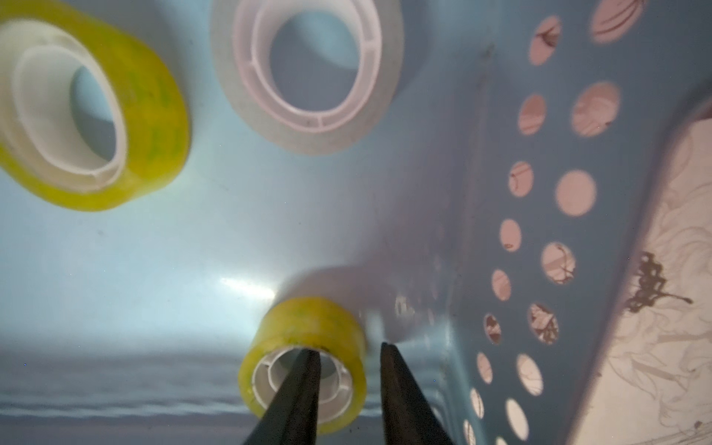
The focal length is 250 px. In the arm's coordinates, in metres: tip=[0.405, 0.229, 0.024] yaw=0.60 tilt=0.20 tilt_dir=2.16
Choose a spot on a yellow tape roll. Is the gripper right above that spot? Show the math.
Yellow tape roll: at (63, 48)
Spot straight below the gripper: (351, 361)
Error right in the image ≈ -0.072 m
Error up in the image ≈ 0.095 m
Image right, in the arm's axes = (cos(yaw), sin(yaw)) = (cos(0.60), sin(0.60)) = (0.825, 0.565)
Image up, in the arm's axes = (-sin(yaw), cos(yaw)) = (-0.565, 0.825)
Move = error right · image right + error up · image up = -0.072 · (0.825, 0.565) + 0.095 · (-0.565, 0.825) = (-0.113, 0.038) m
New position = tip + move = (0.405, 0.229) + (-0.113, 0.038) = (0.292, 0.267) m
Length of the move = √((-0.113)² + 0.038²) = 0.119 m
Lined up (within 0.02 m)? 0.119 ≥ 0.02, so no
